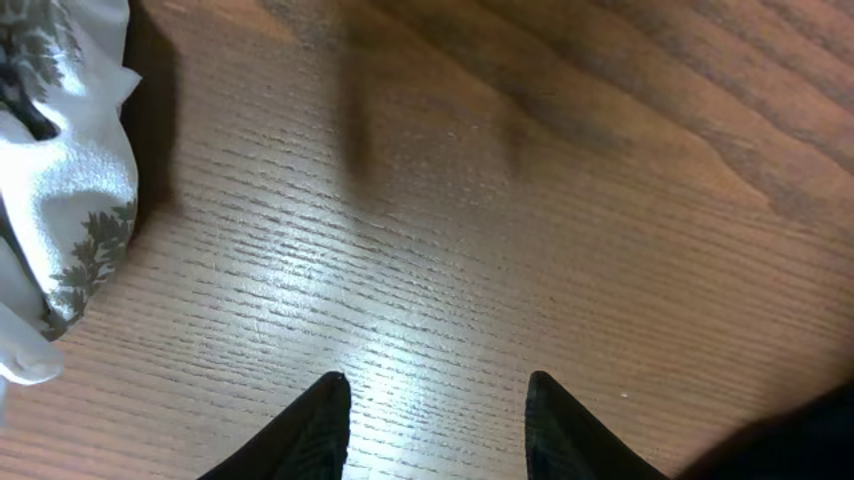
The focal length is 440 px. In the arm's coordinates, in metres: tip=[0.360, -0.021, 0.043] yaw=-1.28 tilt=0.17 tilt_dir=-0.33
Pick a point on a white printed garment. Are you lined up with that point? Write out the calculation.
White printed garment: pixel (67, 200)
Where the gripper would land: (411, 289)
Error right in the picture ≈ -0.078 m
Error up in the picture ≈ 0.040 m
Picture right, in the arm's axes = (cos(yaw), sin(yaw)) = (cos(-1.28), sin(-1.28)) = (0.287, -0.958)
Picture up, in the arm's axes = (-sin(yaw), cos(yaw)) = (0.958, 0.287)
Move = error right · picture right + error up · picture up = -0.078 · (0.287, -0.958) + 0.040 · (0.958, 0.287) = (0.016, 0.086) m
New position = tip + move = (0.360, -0.021) + (0.016, 0.086) = (0.376, 0.065) m
Distance to move = √(0.016² + 0.086²) = 0.087 m
Lined up (within 0.02 m)? 0.087 ≥ 0.02, so no
